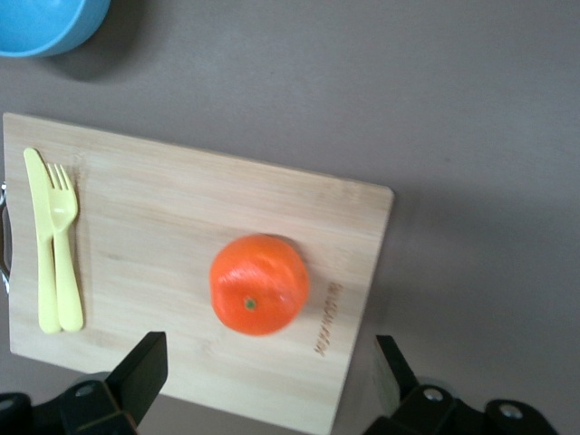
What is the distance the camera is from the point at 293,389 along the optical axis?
32.2cm

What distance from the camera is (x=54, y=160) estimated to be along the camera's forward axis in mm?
298

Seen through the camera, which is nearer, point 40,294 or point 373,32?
point 373,32

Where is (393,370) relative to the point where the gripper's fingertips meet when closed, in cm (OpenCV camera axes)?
(4.5, -1.1, -4.4)

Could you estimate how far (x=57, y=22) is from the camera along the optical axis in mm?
266

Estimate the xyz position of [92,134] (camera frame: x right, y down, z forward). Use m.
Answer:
(-0.166, -0.072, 0.289)

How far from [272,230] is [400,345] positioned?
0.504 feet

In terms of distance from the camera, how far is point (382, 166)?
10.95 inches

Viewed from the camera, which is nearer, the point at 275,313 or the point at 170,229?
the point at 275,313

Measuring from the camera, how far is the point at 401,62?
0.26m

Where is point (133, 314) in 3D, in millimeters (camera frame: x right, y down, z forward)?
(-148, 87, 325)

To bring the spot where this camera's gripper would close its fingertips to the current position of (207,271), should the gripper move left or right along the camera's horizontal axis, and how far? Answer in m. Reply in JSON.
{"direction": "left", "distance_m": 0.063}

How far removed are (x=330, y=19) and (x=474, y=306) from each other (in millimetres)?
258

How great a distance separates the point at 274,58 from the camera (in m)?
0.27

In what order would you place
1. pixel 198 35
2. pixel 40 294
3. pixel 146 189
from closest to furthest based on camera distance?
pixel 198 35
pixel 146 189
pixel 40 294

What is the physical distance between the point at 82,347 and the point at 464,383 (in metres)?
0.36

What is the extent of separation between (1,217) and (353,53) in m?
0.35

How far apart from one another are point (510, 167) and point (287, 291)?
0.20 metres

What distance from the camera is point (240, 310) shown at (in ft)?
0.81

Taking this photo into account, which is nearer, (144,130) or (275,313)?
(275,313)

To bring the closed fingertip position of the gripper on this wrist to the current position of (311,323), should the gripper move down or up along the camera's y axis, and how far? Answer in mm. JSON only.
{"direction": "down", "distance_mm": 26}

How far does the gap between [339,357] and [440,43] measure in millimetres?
265

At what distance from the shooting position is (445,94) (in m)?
0.26

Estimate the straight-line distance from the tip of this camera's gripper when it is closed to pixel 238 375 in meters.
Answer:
0.18

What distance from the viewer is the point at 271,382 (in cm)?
32.3

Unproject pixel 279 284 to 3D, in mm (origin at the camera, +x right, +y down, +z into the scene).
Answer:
(-9, 43, 243)

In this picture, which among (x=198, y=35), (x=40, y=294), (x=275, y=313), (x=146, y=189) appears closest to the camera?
(x=275, y=313)
